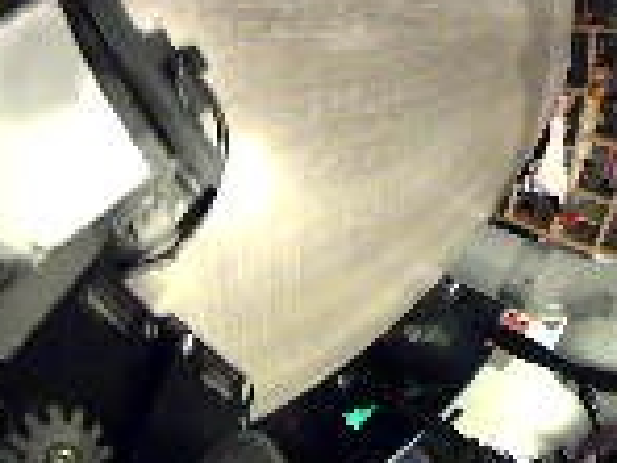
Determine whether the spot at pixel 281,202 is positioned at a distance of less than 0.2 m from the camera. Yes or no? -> yes
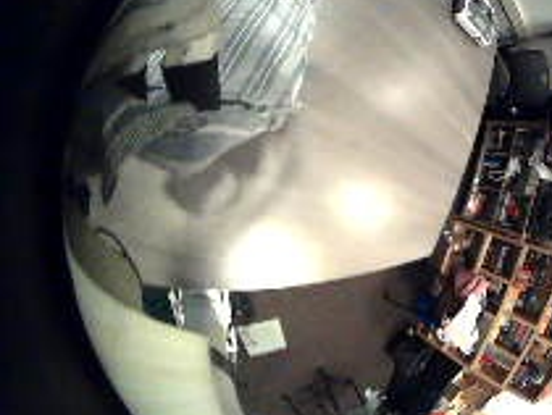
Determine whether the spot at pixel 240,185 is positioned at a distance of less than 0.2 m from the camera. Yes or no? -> no
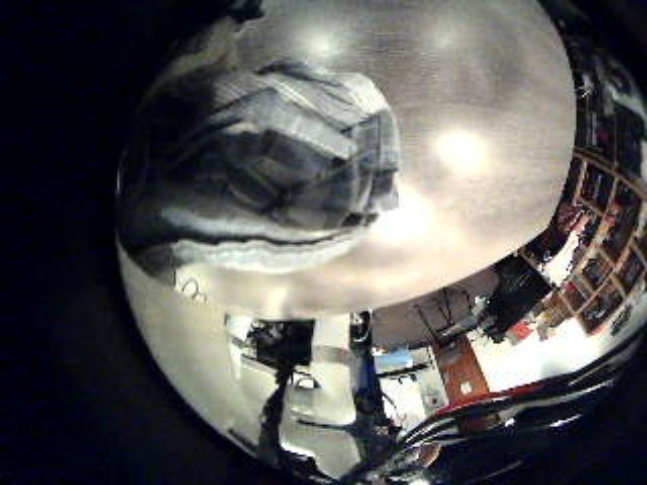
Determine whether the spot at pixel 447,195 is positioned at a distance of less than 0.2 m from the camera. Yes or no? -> yes
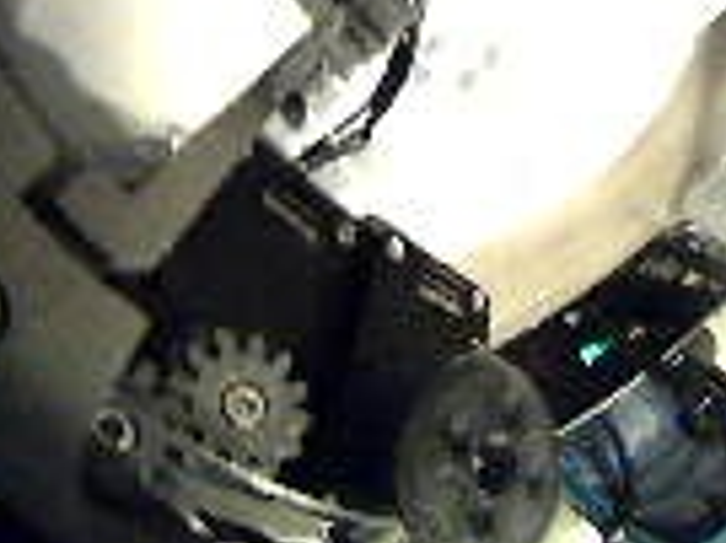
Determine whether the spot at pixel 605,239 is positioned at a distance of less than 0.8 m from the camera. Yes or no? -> yes
